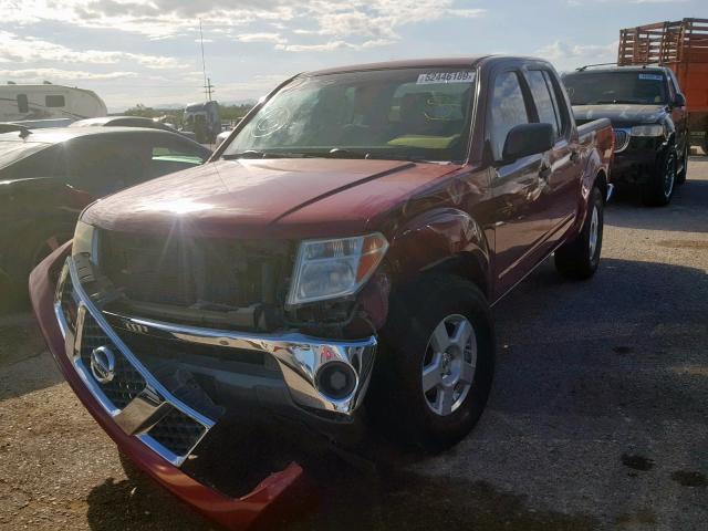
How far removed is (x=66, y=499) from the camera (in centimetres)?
292

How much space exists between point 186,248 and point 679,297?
431 cm

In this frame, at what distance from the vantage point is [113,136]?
611cm

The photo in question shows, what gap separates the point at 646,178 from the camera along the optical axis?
9.45m

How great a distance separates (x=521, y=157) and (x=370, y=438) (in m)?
1.79

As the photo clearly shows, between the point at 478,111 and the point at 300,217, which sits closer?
the point at 300,217

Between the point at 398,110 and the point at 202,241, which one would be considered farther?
the point at 398,110

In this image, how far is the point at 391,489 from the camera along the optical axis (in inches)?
115

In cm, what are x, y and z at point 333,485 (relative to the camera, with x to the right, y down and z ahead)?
(-9, 93, 298)

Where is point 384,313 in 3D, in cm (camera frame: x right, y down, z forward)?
(11, 17, 255)

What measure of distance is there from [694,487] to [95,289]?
8.43 feet

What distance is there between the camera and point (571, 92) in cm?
1070

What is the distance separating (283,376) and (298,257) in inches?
16.7

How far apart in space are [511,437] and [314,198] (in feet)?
4.97

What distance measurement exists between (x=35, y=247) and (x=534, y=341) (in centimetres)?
368

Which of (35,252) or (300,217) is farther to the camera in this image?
(35,252)

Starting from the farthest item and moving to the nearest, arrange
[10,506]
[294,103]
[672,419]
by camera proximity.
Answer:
[294,103] → [672,419] → [10,506]

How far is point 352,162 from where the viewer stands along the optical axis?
351 cm

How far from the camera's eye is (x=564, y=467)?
3.06 m

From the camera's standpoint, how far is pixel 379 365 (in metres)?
2.71

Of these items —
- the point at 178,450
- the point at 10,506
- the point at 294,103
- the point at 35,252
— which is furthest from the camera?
the point at 35,252

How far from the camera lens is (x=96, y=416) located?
2656 millimetres

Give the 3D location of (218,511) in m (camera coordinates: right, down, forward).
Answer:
(-0.43, 0.77, 2.22)
